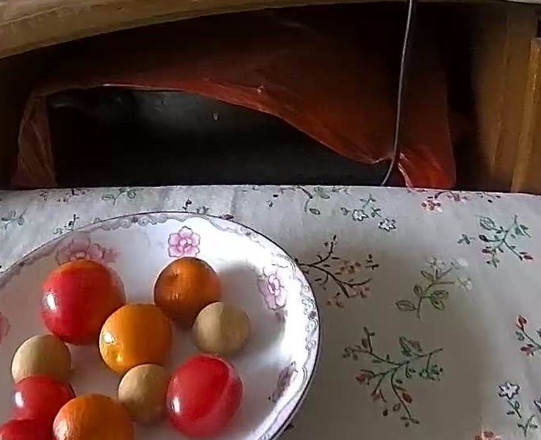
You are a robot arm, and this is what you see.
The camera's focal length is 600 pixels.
Query: Can you measure the surface at x=2, y=381 to the surface at x=337, y=358, in cm? Round it.
Result: 17 centimeters.
Query: Give me the range from the camera to the surface at x=29, y=435. Answer in cm. Round it.
Result: 22 centimeters.
Query: Not the pixel distance, the real one: how far is the surface at x=519, y=68 from the surface at x=329, y=244, in cm? Round it.
Result: 21 centimeters.
Query: how far away is the surface at x=519, y=68 from the camera in this shot
Answer in cm. Round it.
Result: 40 centimeters.
Query: The surface at x=329, y=244 further away than the surface at x=337, y=358?
Result: Yes.
